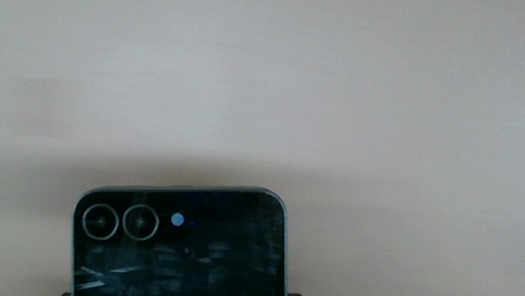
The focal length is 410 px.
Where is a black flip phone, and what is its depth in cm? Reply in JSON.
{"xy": [179, 267], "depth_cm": 13.8}
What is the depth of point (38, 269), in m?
0.209
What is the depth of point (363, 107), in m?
0.209
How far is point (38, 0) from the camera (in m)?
0.201
